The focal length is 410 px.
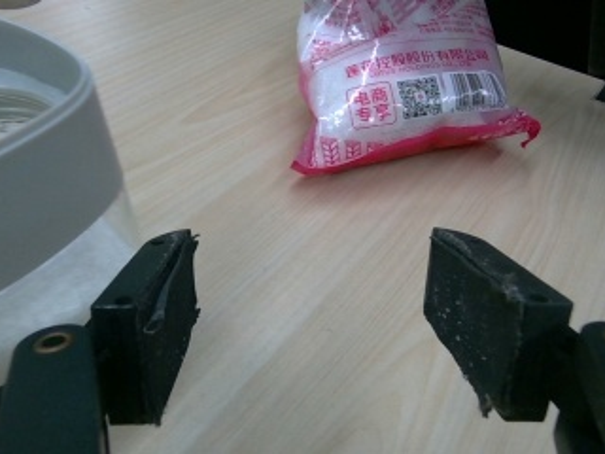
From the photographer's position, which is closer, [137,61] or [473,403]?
[473,403]

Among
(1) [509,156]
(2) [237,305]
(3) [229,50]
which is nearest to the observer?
(2) [237,305]

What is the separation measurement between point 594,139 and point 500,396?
0.295 metres

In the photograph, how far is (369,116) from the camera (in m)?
0.224

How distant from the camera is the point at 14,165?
0.289ft

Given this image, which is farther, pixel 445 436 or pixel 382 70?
pixel 382 70

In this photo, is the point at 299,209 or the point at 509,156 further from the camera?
the point at 509,156

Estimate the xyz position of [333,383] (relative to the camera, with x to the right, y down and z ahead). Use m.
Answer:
(0.012, 0.062, 0.165)

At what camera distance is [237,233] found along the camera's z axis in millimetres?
209

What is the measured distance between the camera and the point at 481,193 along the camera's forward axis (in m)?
0.249

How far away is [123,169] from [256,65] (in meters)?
0.146

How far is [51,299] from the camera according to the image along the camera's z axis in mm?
118

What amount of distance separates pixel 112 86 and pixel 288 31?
0.165 meters

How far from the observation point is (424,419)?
16.0cm

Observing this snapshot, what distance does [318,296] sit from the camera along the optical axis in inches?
7.49

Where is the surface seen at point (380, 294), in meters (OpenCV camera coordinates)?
(0.037, 0.032, 0.195)

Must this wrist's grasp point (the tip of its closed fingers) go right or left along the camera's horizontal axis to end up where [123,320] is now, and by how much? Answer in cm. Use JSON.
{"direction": "left", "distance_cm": 3.3}

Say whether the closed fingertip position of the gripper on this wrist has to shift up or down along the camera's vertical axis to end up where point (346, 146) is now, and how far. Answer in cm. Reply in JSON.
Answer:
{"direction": "up", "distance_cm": 5.1}

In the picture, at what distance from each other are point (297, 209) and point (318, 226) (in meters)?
0.016

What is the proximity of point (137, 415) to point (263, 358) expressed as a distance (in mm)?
100

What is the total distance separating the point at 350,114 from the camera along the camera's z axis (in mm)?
225

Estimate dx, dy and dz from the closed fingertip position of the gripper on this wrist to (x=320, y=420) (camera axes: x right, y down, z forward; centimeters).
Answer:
(0.3, 6.5, 4.1)

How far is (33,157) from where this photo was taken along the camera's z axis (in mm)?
91

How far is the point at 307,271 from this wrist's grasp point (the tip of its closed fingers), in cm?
8.6

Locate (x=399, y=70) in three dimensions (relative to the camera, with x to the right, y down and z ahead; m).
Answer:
(0.055, -0.088, 0.235)

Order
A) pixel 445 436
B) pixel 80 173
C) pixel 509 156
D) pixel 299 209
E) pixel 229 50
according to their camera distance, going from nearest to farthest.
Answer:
pixel 80 173 → pixel 445 436 → pixel 299 209 → pixel 509 156 → pixel 229 50

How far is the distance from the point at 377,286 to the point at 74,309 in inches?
5.14
